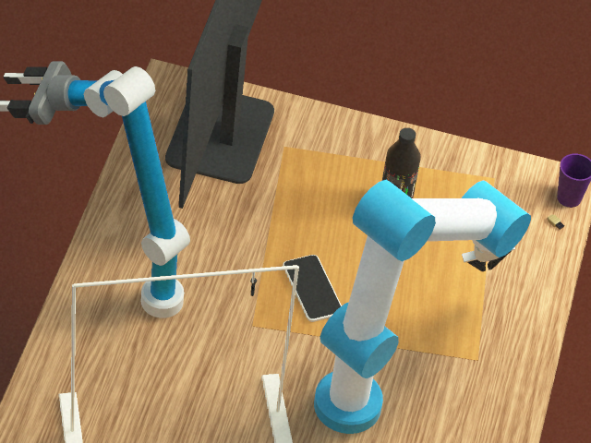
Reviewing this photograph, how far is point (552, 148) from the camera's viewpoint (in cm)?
553.9

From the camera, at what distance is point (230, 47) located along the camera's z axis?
4.000m

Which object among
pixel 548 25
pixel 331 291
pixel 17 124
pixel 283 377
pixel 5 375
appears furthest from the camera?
pixel 548 25

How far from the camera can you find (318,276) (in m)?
4.015

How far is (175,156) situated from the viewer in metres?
4.171

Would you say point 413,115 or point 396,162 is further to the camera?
point 413,115

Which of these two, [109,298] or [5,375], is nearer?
[109,298]

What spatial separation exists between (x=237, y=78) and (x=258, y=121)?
205 mm

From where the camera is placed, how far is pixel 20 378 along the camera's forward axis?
382.5 centimetres

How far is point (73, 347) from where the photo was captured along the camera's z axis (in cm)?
356.3

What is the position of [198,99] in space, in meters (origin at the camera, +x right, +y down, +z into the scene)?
(-0.170, -0.213, 3.816)

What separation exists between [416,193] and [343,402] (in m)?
0.558

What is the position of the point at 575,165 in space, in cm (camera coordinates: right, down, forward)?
(53.3, -10.6, 416.9)

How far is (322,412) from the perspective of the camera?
379.5cm

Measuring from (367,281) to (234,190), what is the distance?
65.1cm

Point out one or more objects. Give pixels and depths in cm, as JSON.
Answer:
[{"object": "cup", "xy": [573, 179], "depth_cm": 411.0}, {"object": "bottle", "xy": [403, 162], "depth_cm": 402.2}]

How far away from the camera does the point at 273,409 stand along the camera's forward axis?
3.814m

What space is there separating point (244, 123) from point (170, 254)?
1.701 feet
